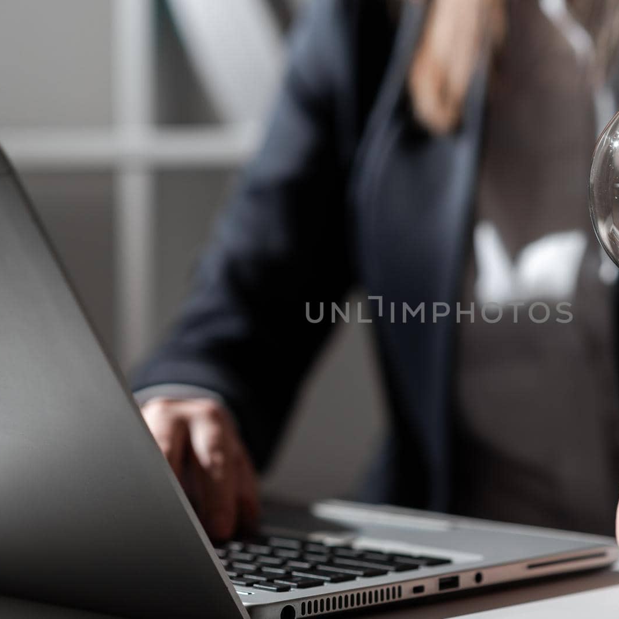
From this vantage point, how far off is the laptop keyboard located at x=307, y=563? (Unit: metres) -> 0.692 meters
